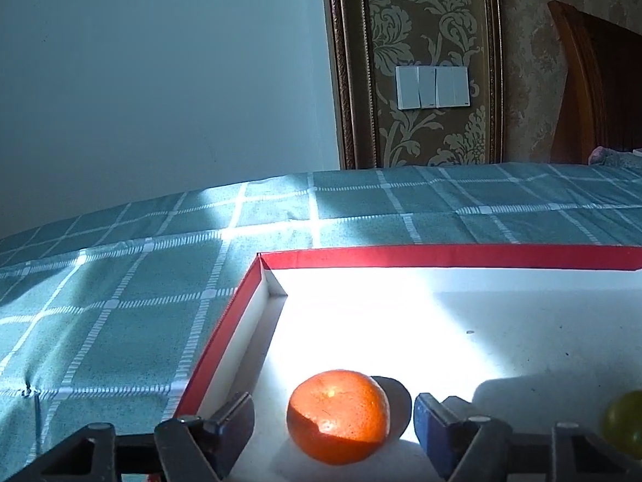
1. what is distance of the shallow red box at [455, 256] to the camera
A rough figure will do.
Looks like 27 centimetres.
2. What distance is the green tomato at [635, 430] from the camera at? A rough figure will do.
Estimated at 14 centimetres.
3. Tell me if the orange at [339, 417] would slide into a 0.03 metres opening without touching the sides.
no
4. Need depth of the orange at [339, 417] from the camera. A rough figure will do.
About 16 centimetres.
